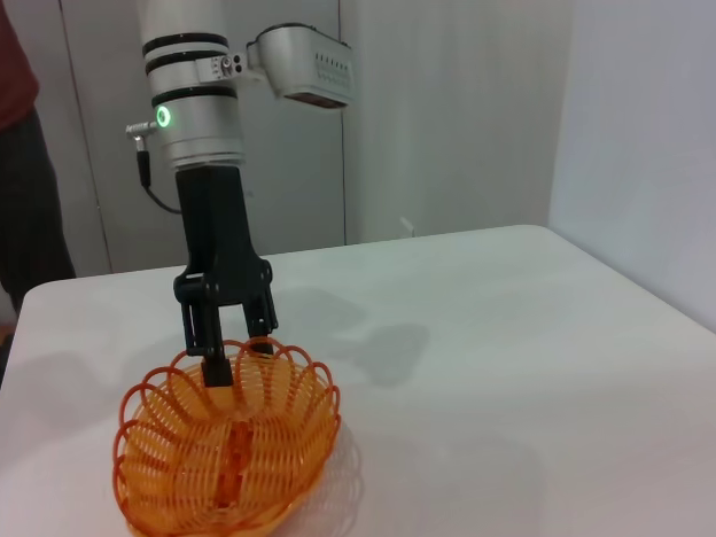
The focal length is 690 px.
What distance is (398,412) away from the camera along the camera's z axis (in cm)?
52.4

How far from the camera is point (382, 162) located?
1.645m

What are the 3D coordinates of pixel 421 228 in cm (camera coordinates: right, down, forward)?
(13.3, -8.3, 144.4)

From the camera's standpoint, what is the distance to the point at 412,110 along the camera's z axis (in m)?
1.395

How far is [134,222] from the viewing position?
6.272 feet

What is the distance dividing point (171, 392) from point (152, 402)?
1.3cm

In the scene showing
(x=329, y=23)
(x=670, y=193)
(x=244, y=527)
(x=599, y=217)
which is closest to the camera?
(x=244, y=527)

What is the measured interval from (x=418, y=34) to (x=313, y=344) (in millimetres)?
875

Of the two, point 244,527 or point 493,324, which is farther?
point 493,324

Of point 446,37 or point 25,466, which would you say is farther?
point 446,37

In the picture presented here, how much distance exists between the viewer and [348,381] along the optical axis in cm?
56.0

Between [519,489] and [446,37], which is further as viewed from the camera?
[446,37]

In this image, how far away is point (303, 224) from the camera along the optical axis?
2074 mm

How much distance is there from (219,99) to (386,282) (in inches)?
13.95

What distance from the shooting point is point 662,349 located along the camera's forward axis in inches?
24.27

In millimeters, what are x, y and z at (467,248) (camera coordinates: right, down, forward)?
(129, -24, 819)

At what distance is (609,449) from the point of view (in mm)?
491

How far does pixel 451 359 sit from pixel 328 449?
0.188 m

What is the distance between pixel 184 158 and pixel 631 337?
1.431 feet

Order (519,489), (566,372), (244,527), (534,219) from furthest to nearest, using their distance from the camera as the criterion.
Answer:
(534,219) → (566,372) → (519,489) → (244,527)

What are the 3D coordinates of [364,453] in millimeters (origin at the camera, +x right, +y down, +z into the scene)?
(4, 128, 481)

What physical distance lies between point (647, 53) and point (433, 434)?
0.437 metres

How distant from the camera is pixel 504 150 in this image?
1.045 metres
